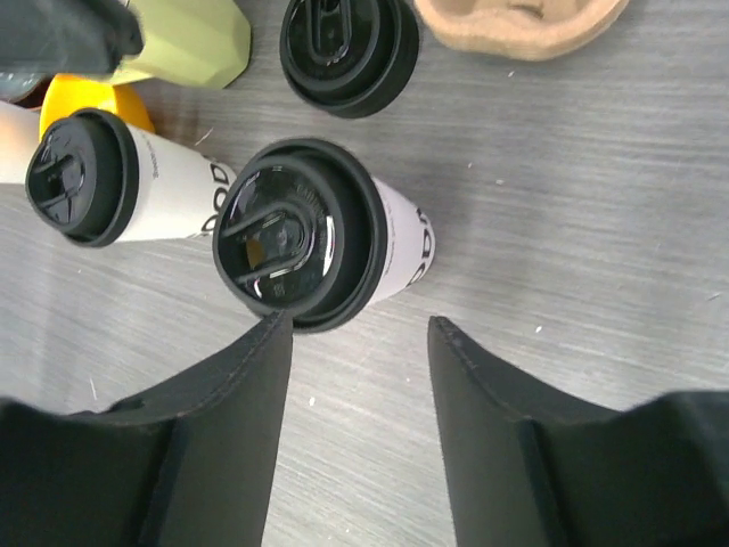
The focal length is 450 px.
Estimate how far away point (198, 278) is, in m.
0.392
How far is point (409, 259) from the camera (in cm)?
23.3
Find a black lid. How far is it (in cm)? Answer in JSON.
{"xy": [347, 50], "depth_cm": 26.9}
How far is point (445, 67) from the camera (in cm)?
28.4
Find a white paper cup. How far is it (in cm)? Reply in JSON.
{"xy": [107, 181], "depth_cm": 26.0}
